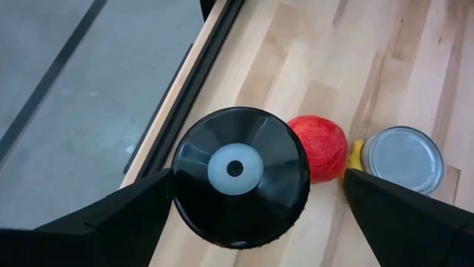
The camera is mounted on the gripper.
To reach the black-lidded jar, what x, y, z offset in millimeters should be added to the fingertip position? Axes are the camera's: x right, y down, z forward.
Answer: (-9, -1, -5)
In the camera frame (x right, y down, z forward), what are the coordinates of the red apple if the origin is placed at the point where the gripper's fingertips meet? Use millimeters.
Answer: (74, -8, 135)
